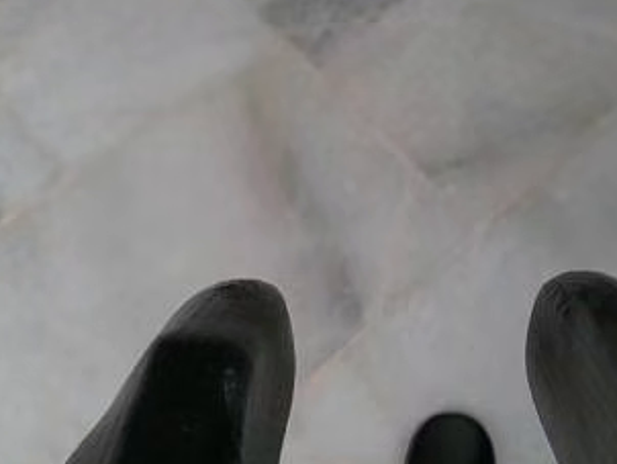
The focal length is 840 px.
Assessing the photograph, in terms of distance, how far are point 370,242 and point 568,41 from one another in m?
0.238

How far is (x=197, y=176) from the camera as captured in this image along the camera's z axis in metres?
0.703

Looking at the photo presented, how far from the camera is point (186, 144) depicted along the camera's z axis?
0.712 meters

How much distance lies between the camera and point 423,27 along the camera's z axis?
70.6 centimetres

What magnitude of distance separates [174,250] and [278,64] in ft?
0.595

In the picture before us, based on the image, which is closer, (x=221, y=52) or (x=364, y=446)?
(x=364, y=446)

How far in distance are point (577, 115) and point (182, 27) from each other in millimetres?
346

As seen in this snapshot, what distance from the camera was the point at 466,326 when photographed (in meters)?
0.644

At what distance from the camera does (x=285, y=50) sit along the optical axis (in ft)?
2.361

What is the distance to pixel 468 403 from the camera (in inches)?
24.83

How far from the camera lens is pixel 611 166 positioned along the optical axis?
65.8 cm

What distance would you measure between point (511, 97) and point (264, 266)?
9.70 inches

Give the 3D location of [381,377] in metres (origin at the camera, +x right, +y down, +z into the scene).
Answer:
(0.057, 0.113, 0.644)

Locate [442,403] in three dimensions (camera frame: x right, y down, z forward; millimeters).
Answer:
(103, 132, 633)

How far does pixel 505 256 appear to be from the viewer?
2.140 feet

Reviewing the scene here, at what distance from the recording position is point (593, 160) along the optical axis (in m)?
0.661

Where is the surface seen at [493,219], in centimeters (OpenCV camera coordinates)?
(14.8, -1.0, 66.0)

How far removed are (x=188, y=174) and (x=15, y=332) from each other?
19.1 cm

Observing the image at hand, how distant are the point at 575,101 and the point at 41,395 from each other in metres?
0.494
